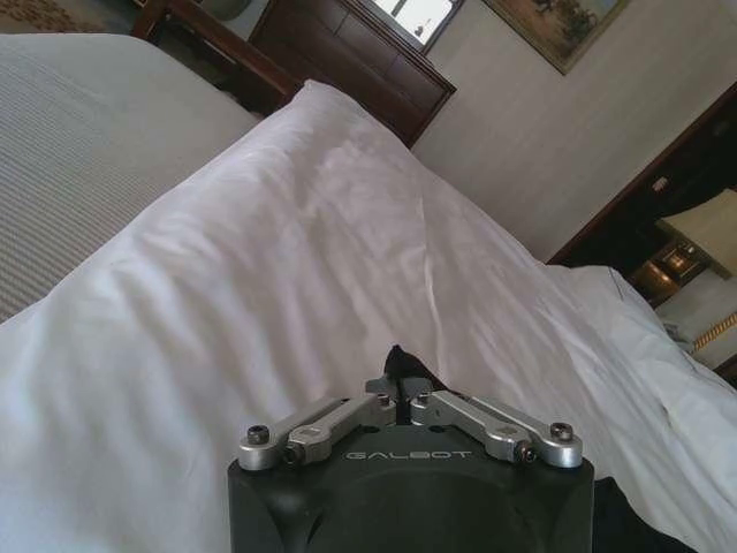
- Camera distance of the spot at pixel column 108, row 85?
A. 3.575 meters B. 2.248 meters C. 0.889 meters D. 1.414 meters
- C
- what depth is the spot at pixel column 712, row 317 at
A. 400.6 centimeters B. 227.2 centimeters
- B
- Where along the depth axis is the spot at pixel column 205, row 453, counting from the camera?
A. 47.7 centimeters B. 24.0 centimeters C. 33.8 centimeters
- B
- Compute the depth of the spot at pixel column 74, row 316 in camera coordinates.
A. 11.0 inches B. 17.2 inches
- A
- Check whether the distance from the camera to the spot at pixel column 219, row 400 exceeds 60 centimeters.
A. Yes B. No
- B
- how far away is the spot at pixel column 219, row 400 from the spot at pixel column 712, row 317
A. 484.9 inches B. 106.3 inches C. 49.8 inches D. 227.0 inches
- B
